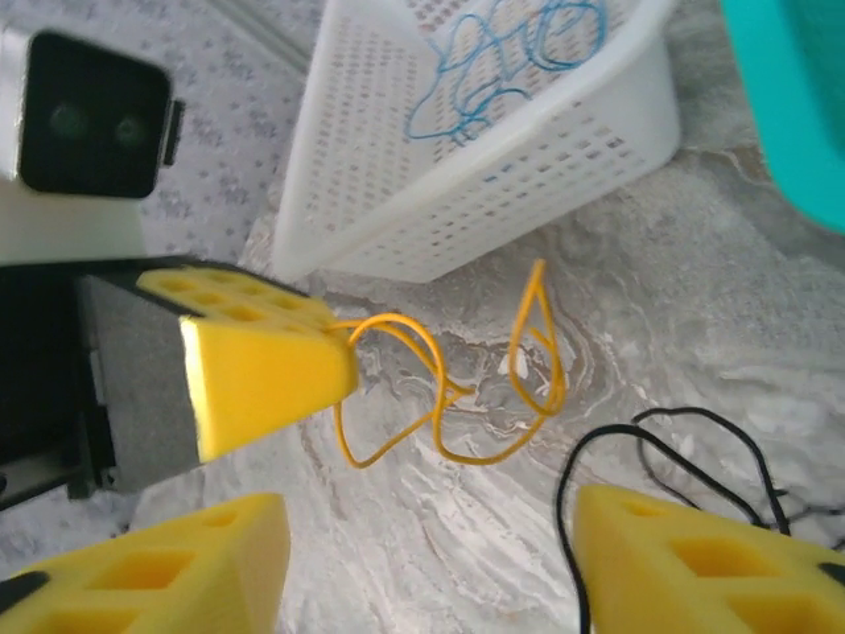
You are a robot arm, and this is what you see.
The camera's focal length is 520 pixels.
Query: If the goal is to move the gripper toward the teal basket located at 787,40, is the correct sideways direction left or right?
A. right B. left
Result: A
Query: If the robot picked up the white basket located at 432,223 and carried it to the teal basket located at 787,40, would that object end up farther from the camera or closer to it than where it started?
A. closer B. farther
Result: A
Query: The teal basket located at 787,40 doesn't move. Which way, right or left, does the white basket located at 432,223 need to travel in the image to reach it?
A. right B. left
Result: A
Query: vertically in the picture, does the teal basket located at 787,40 go down or up to reach the white basket located at 432,223?
A. down B. up
Result: A
